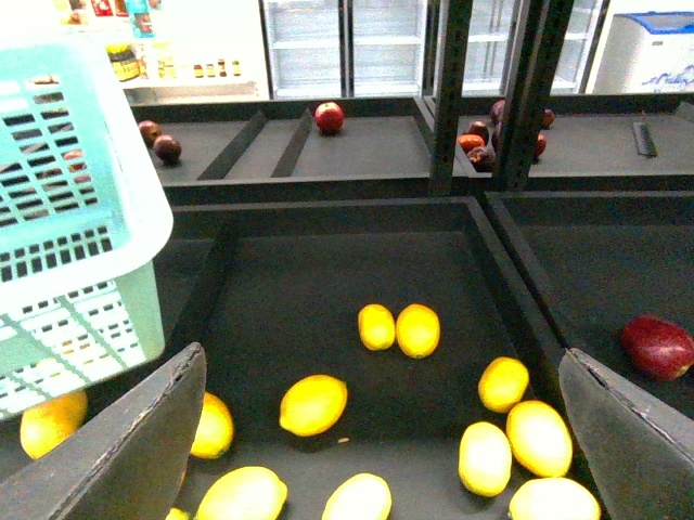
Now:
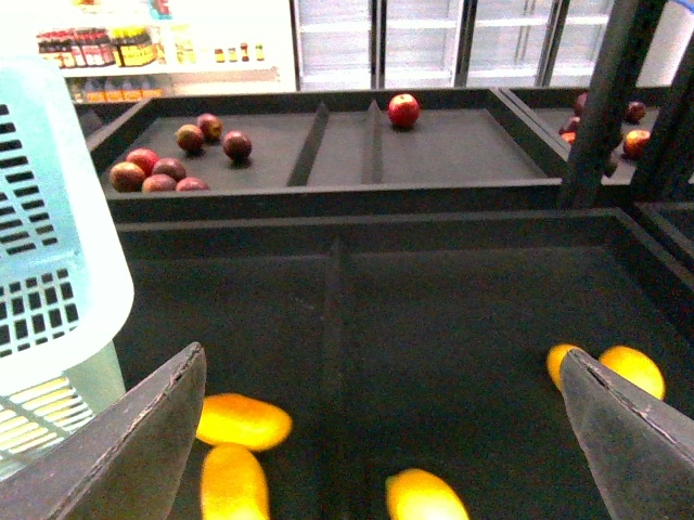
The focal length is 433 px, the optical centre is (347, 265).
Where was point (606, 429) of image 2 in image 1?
on the gripper
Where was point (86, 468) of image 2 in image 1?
on the gripper
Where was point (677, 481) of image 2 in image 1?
on the gripper
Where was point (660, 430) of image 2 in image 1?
on the gripper
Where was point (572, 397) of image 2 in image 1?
on the gripper
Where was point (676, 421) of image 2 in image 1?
on the gripper
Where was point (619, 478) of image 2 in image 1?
on the gripper
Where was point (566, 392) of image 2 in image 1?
on the gripper
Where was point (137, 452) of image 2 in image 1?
on the gripper
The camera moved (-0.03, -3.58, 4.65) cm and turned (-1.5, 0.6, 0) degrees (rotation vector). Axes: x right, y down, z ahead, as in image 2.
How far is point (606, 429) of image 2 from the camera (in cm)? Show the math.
Match in image 1: it moves with the camera, so can't triangulate
Estimated depth ≈ 8.4 cm
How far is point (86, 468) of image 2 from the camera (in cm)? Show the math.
Match in image 1: it moves with the camera, so can't triangulate
Estimated depth ≈ 6.3 cm
